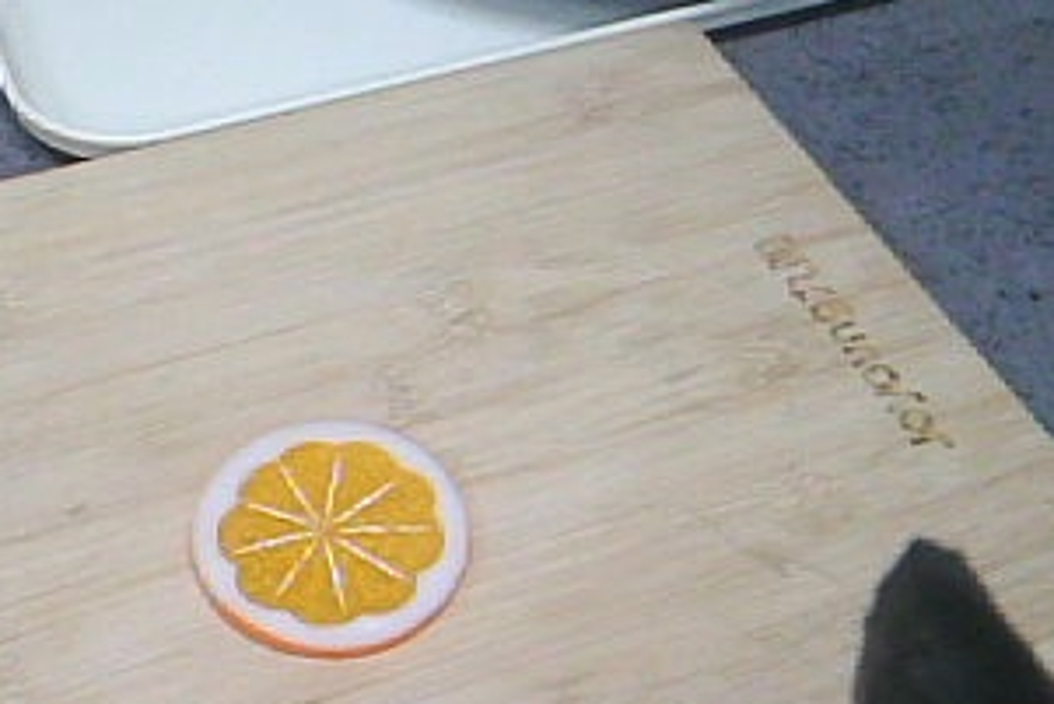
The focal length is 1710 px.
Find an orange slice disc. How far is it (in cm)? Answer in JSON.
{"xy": [330, 527], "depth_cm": 35.2}
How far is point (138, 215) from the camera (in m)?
0.42
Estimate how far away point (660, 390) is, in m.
0.38
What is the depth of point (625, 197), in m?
0.42
